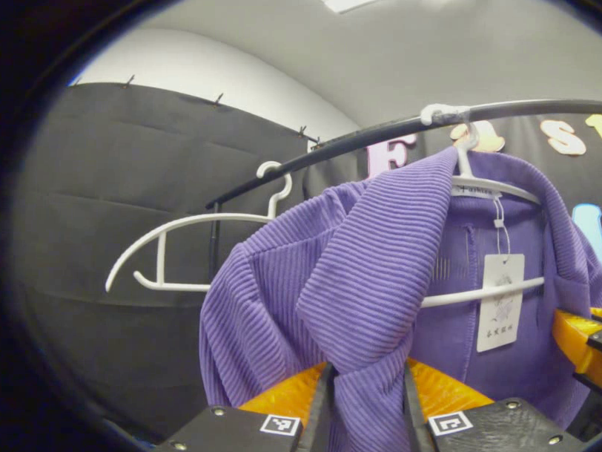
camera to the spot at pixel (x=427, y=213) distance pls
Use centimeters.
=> It's 11.1cm away.
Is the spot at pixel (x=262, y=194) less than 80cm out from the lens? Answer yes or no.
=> no
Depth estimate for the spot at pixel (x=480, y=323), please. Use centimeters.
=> Estimated at 13.1cm.
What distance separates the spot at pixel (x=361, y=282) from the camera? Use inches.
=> Approximately 4.2in.
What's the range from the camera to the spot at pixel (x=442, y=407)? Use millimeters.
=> 55mm or so.
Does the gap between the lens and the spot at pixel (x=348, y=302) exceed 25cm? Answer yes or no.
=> no
